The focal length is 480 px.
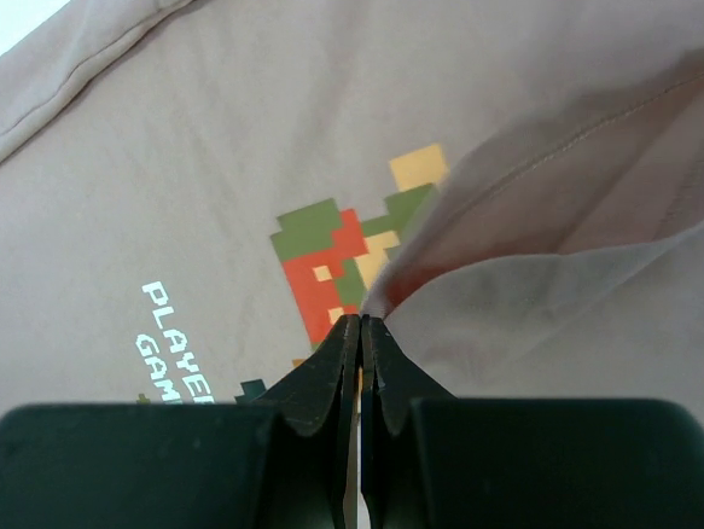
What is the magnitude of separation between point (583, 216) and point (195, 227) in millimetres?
170

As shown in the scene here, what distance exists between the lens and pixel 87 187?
0.241 m

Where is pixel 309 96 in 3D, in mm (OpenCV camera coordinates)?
(-17, -69, 194)

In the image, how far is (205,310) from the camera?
0.240m

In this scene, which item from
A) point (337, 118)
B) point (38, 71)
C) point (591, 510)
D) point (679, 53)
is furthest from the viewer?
point (38, 71)

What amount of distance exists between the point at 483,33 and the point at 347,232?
0.093 m

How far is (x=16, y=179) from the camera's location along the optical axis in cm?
25.4

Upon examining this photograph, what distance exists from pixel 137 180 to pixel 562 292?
198mm

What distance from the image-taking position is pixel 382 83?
0.604 feet

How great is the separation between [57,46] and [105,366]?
0.168 meters

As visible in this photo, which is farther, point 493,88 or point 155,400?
point 155,400

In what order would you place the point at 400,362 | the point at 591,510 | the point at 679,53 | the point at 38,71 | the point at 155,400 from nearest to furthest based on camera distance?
1. the point at 591,510
2. the point at 400,362
3. the point at 679,53
4. the point at 38,71
5. the point at 155,400

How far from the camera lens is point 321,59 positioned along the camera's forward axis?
18.8cm

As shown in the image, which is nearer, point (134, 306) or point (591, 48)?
point (591, 48)

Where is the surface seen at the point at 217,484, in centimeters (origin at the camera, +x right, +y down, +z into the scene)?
(-0.9, 1.4, 3.1)

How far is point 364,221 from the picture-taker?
0.662ft

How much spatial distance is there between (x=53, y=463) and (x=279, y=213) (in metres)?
0.185

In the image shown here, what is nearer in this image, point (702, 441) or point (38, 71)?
point (702, 441)

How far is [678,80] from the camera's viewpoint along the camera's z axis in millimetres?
155

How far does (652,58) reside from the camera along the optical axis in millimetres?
155

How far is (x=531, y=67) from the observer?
0.167 metres

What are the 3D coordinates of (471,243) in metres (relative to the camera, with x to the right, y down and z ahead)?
(0.048, -0.008, 0.189)

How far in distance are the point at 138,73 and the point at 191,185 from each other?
0.181ft
